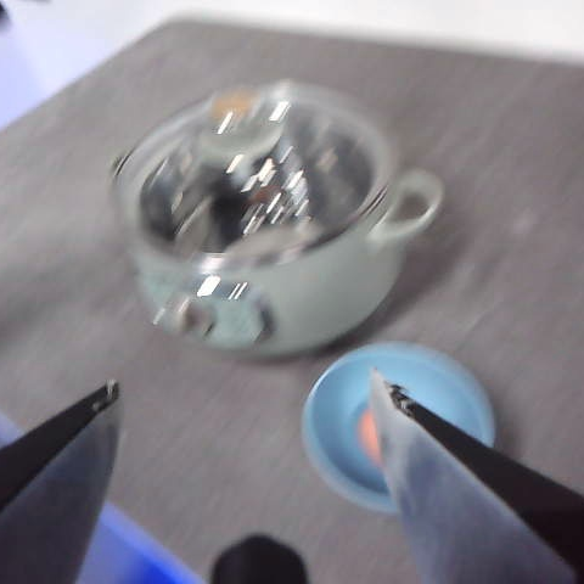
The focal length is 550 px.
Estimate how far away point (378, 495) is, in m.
0.369
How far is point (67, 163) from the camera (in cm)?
76.6
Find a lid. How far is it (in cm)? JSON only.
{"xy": [212, 181], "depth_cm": 54.5}
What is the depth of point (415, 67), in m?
0.753
